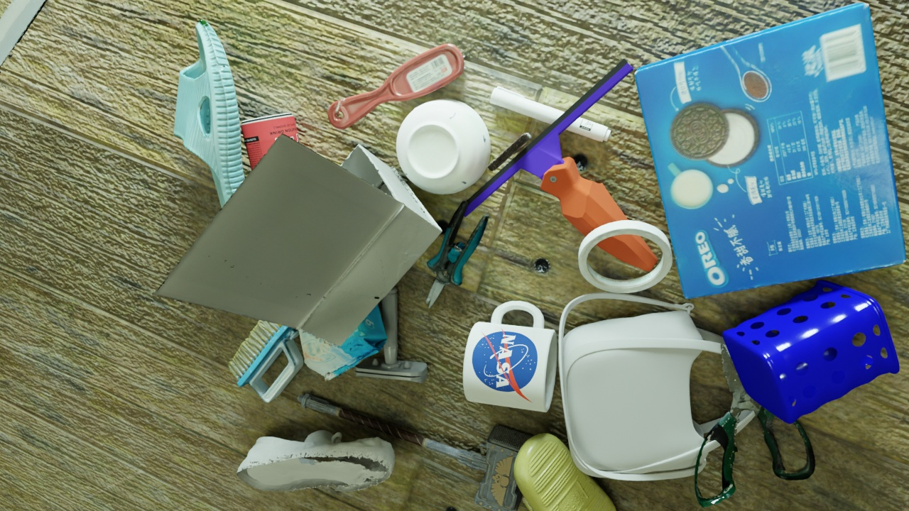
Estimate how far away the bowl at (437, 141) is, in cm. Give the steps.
Opposite edges: (395, 145), (490, 145)
True size parallel to the image plane: about 10.4 cm
Apparent size = 490 - 395 = 95 px
Focal length: about 650 px
Distance from the camera = focal length * true size / apparent size = 650 * 10.4 / 95 = 71.2 cm
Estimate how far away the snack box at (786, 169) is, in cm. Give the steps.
Opposite edges: (753, 33), (799, 281)
True size parallel to the image plane: about 24.1 cm
Apparent size = sqrt((799 - 753)^2 + (281 - 33)^2) = 252 px
Distance from the camera = focal length * true size / apparent size = 650 * 24.1 / 252 = 62.2 cm
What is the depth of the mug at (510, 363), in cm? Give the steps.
Opposite edges: (510, 300), (510, 408)
True size parallel to the image plane: about 12.3 cm
Apparent size = 408 - 300 = 108 px
Distance from the camera = focal length * true size / apparent size = 650 * 12.3 / 108 = 74.0 cm
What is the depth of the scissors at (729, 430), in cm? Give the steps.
Opposite edges: (722, 343), (722, 500)
True size parallel to the image plane: about 16.6 cm
Apparent size = 500 - 343 = 157 px
Distance from the camera = focal length * true size / apparent size = 650 * 16.6 / 157 = 68.7 cm
